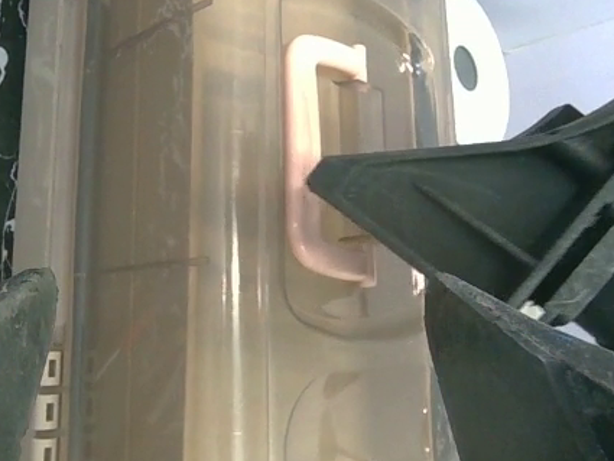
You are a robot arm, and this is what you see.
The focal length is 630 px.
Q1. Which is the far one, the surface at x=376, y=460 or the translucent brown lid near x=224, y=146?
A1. surface at x=376, y=460

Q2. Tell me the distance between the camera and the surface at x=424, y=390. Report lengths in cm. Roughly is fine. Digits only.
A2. 33

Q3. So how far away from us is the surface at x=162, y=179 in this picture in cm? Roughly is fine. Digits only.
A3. 25

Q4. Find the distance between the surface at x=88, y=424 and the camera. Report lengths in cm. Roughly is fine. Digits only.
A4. 28

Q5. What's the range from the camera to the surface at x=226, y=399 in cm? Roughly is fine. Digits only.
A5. 24

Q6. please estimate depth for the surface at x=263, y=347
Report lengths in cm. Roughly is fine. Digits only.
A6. 25

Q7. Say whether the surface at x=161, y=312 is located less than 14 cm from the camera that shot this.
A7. no

